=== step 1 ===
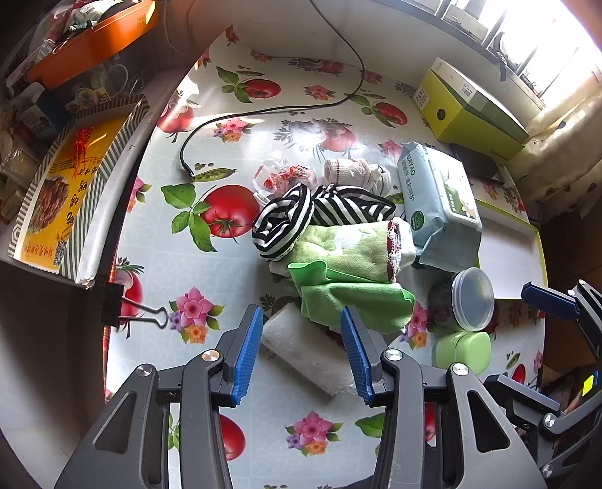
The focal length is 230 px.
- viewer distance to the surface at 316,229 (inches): 8.5
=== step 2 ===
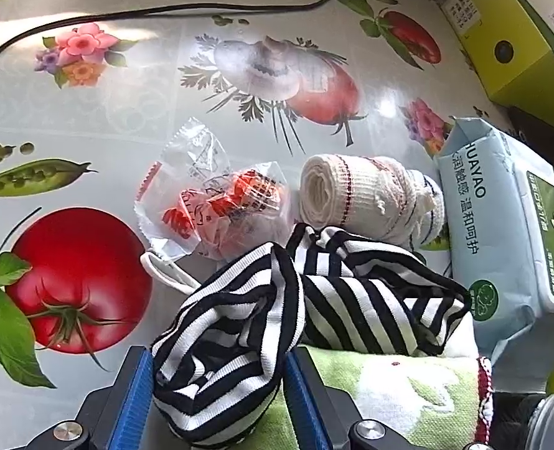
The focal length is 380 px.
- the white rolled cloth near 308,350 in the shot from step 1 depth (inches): 7.7
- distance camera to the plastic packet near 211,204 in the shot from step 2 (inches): 6.3
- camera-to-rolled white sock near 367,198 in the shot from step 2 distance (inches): 6.9
